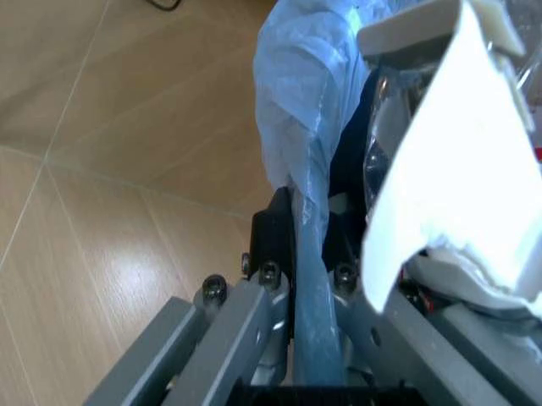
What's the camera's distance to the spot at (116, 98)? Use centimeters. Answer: 65.4 centimeters
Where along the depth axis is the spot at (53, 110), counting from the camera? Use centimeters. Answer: 62.0 centimeters
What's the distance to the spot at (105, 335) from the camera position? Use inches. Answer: 20.8 inches
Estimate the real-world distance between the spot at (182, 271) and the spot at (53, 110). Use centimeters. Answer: 40.2 centimeters
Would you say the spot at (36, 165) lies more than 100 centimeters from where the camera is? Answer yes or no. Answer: no
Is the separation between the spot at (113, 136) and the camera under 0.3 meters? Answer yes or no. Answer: no
